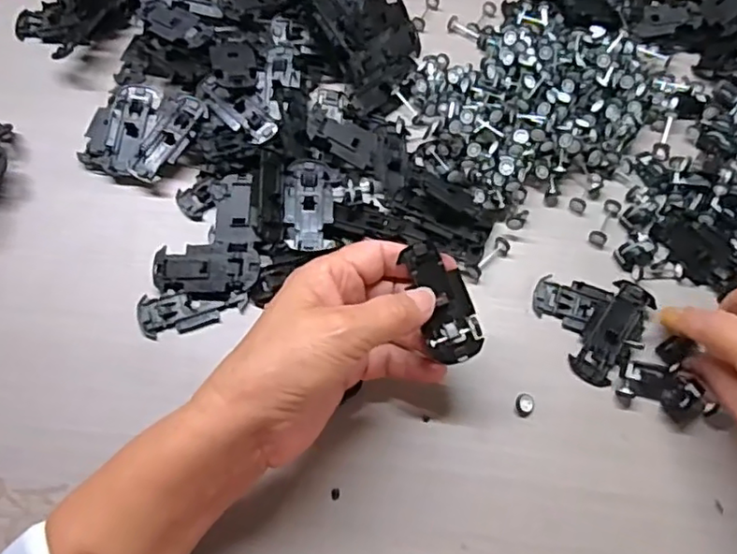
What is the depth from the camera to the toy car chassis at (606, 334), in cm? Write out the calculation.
Opposite edges: (643, 288), (587, 383)
Actual size parallel to the image plane ≈ 6.5 cm
Size in pixels = √((643 − 587)² + (383 − 288)²) = 110 px
Focal length ≈ 610 px
Depth = focal length × actual size ÷ size in pixels = 610 × 6.5 ÷ 110 = 36.0 cm
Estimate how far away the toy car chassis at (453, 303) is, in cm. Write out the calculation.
Opposite edges: (421, 241), (460, 363)
Actual size parallel to the image plane ≈ 6.7 cm
Size in pixels = √((460 − 421)² + (363 − 241)²) = 128 px
Depth = focal length × actual size ÷ size in pixels = 610 × 6.7 ÷ 128 = 31.9 cm
